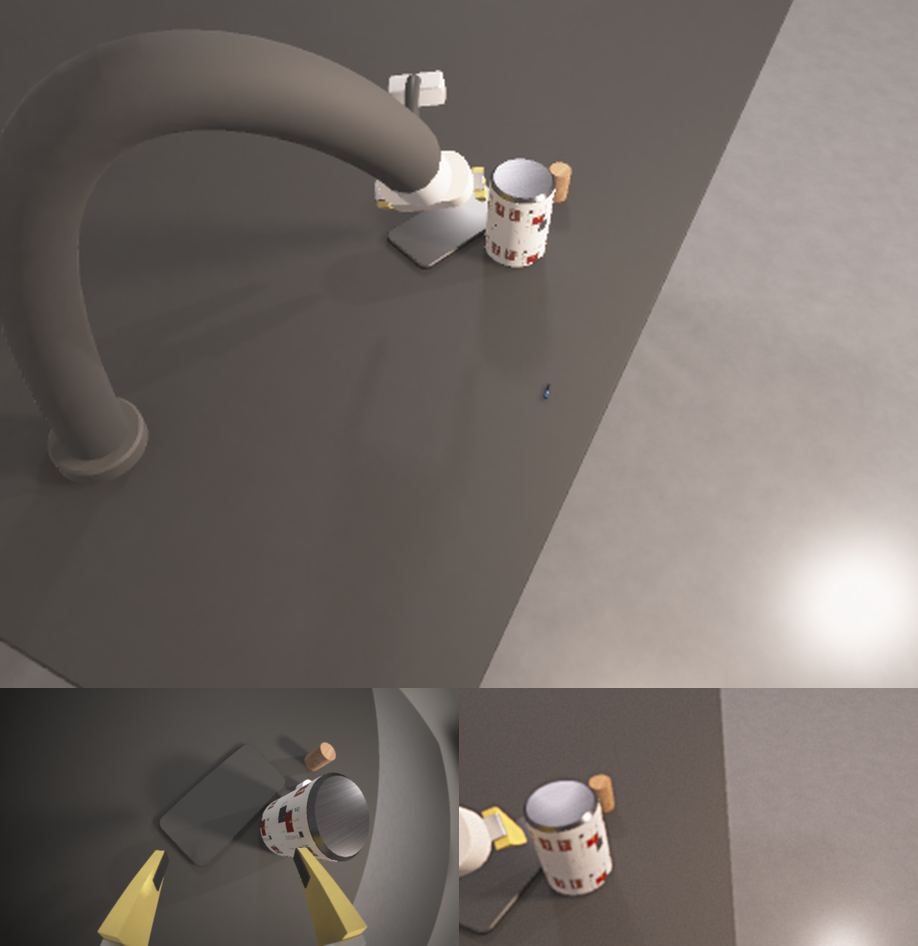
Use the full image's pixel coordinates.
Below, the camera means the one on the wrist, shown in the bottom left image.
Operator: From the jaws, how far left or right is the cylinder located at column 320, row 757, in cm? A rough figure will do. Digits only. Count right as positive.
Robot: +12
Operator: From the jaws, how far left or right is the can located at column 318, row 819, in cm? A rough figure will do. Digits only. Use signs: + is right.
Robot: +6
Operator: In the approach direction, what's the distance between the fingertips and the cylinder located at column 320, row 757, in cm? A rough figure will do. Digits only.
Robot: 14
